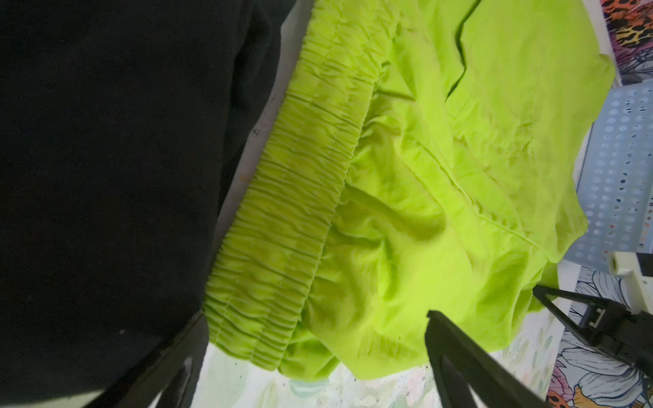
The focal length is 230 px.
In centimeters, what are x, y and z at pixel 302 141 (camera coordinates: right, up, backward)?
(-0.8, 2.6, -11.5)

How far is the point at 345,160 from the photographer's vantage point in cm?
12.1

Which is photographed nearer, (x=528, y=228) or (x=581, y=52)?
(x=528, y=228)

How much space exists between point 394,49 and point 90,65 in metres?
0.142

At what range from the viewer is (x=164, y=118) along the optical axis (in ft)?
0.264

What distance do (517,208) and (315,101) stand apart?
27.0cm

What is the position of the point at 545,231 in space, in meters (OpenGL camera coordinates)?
(0.284, -0.041, -0.286)

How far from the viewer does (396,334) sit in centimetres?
15.2

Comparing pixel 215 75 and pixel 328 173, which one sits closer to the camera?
pixel 215 75

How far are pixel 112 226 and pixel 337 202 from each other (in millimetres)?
89

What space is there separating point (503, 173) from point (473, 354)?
247 mm

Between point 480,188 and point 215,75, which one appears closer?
point 215,75

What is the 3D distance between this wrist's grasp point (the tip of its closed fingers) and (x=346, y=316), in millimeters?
26

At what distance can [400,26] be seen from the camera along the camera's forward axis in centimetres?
13.6

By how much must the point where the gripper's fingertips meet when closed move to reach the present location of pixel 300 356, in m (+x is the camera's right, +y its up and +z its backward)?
(-0.008, -0.026, -0.024)

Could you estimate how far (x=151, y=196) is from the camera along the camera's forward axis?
0.268ft

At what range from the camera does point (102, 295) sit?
3.01 inches

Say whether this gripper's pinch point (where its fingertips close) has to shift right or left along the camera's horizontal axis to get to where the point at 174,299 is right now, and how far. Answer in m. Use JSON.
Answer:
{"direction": "left", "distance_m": 0.055}

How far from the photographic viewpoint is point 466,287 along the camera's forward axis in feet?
0.632

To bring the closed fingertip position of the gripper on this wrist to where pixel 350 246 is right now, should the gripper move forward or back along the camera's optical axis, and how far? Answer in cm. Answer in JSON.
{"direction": "forward", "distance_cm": 2.8}

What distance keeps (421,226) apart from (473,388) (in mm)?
78

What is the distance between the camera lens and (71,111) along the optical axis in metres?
0.070

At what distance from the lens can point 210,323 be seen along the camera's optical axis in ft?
0.347

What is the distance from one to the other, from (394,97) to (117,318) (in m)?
0.160

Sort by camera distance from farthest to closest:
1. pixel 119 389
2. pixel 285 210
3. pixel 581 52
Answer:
pixel 581 52, pixel 285 210, pixel 119 389

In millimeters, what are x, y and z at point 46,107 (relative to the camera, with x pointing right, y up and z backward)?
(-80, 25, -67)

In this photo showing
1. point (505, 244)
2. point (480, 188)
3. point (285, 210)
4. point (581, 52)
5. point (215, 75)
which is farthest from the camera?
point (581, 52)
